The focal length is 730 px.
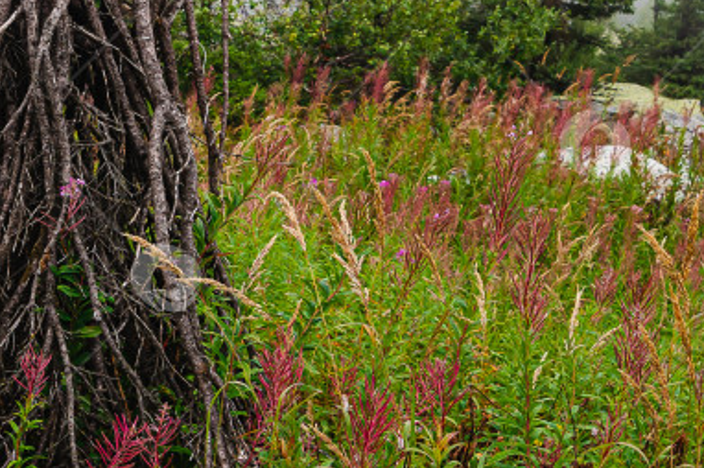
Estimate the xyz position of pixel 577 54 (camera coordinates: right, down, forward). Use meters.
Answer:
(5.69, -4.63, 19.02)

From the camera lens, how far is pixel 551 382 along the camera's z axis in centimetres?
265

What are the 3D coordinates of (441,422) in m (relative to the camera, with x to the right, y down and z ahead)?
(0.18, 0.40, 1.65)

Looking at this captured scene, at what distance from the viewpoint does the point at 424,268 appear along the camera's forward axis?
364 cm

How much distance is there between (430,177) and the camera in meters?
5.96

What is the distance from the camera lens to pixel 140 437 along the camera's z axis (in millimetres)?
1809

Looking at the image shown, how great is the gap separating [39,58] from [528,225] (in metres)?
2.07

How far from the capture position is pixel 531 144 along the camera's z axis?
555 cm

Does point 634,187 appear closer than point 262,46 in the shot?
Yes

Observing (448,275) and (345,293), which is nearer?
(345,293)

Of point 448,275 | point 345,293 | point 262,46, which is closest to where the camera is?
point 345,293

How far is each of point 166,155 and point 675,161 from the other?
246 inches

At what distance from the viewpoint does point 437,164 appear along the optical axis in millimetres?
6430

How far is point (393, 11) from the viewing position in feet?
37.3

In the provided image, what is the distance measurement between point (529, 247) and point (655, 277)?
105 cm

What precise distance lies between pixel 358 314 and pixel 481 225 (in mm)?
1601

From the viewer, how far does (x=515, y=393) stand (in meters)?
2.58

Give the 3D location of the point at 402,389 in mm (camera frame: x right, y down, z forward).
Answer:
(159, 516, 2552)

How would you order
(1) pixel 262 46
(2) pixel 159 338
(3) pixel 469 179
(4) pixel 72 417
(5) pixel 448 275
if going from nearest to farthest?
(4) pixel 72 417, (2) pixel 159 338, (5) pixel 448 275, (3) pixel 469 179, (1) pixel 262 46

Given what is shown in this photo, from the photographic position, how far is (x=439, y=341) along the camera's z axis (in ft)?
9.59

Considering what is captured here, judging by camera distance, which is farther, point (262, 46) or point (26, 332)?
point (262, 46)

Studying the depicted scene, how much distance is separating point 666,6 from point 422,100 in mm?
29661

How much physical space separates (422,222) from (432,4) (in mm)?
8293
